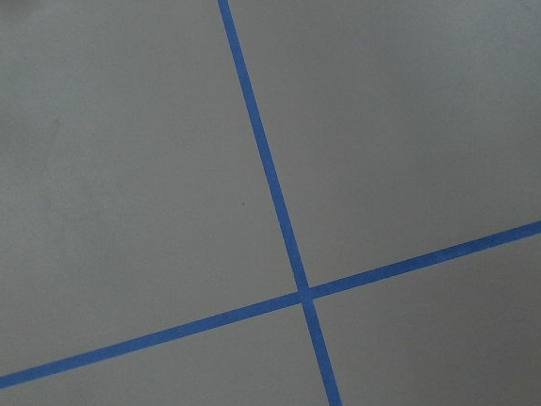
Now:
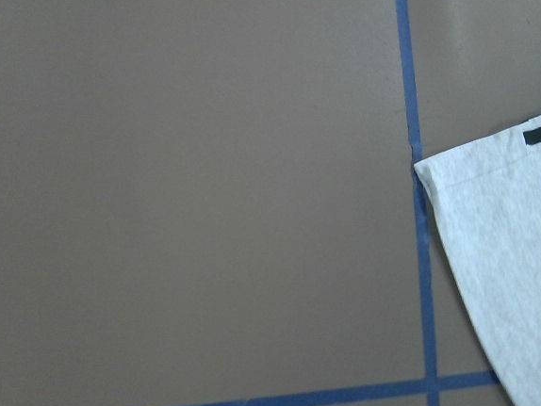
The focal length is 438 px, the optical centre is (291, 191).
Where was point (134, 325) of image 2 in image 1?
[530, 140]
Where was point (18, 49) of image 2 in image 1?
[389, 13]
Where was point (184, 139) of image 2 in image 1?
[506, 26]
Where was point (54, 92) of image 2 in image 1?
[419, 29]
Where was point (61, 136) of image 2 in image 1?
[435, 50]
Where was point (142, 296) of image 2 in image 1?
[527, 122]
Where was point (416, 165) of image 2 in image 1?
out of view
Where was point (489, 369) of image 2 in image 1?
out of view
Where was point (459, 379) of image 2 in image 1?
out of view
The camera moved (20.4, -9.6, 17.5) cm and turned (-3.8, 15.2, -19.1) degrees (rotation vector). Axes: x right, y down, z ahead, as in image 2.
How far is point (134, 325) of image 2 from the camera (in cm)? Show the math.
In image 1: (530, 140)
Lens distortion: small
Without the rotation = (530, 140) rotated by (3.8, -15.2, 19.1) degrees = (405, 173)
Disparity in x = 405 − 134 = 271 px
Pixels from centre = 405 − 291 = 114 px
Depth = (focal length × move right − pixels from centre × move ahead) ÷ disparity = (438 × 20.4 − 114 × 17.5) ÷ 271 = (8935.2 − 1995) ÷ 271 = 6940.2 ÷ 271 = 25.6 cm
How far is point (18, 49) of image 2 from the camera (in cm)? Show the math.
In image 1: (389, 13)
Lens distortion: small
Without the rotation = (389, 13) rotated by (3.8, -15.2, 19.1) degrees = (331, 9)
Disparity in x = 331 − 18 = 313 px
Pixels from centre = 331 − 291 = 40 px
Depth = (focal length × move right − pixels from centre × move ahead) ÷ disparity = (438 × 20.4 − 40 × 17.5) ÷ 313 = (8935.2 − 700) ÷ 313 = 8235.2 ÷ 313 = 26.3 cm
